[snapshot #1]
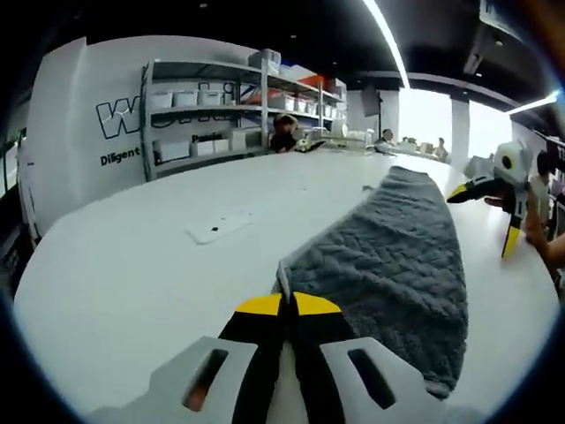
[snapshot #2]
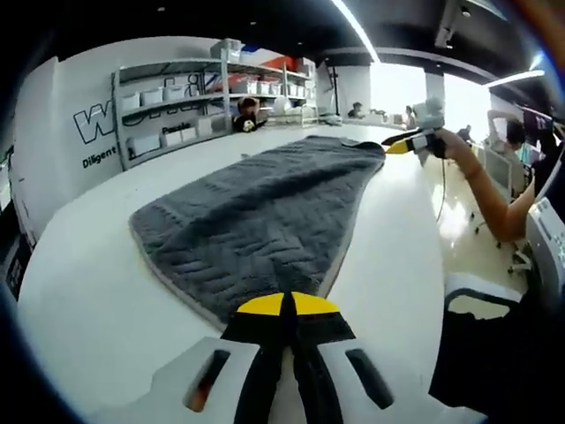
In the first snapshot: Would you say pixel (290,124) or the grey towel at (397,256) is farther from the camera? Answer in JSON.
{"answer": "pixel (290,124)"}
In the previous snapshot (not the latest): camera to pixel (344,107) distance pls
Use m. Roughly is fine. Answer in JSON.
{"answer_m": 4.6}
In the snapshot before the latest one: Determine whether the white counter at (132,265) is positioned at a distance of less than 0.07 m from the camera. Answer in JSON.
{"answer": false}
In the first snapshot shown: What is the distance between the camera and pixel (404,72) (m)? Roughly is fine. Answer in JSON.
{"answer_m": 2.8}
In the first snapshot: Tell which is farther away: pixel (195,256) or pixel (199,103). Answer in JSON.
{"answer": "pixel (199,103)"}
